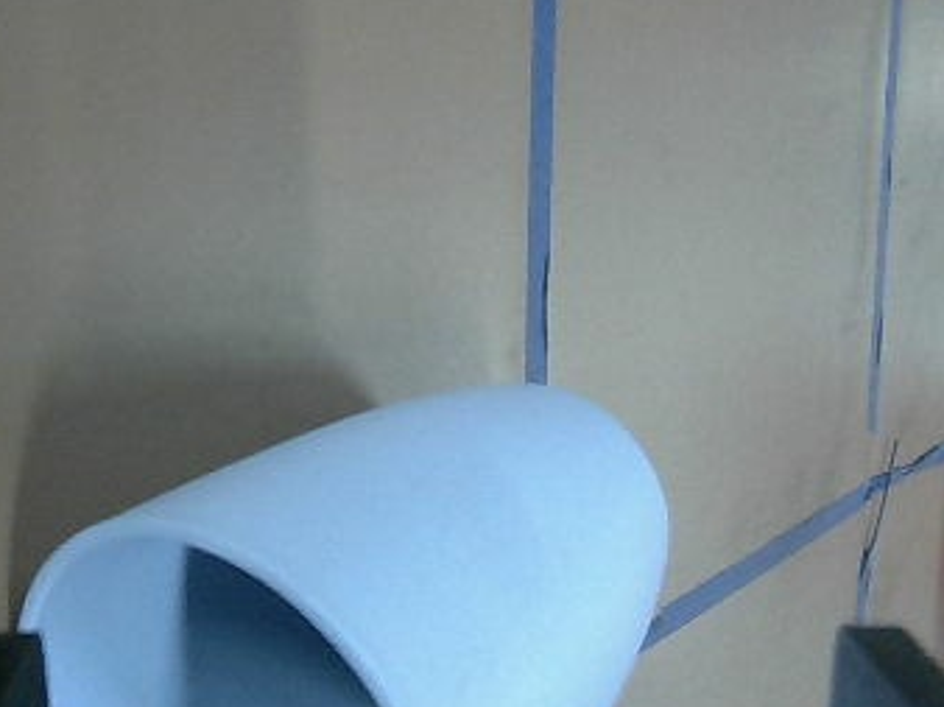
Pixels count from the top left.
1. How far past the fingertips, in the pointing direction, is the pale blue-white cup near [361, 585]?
1.4 cm
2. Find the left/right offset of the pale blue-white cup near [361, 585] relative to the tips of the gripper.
left 0.9 cm
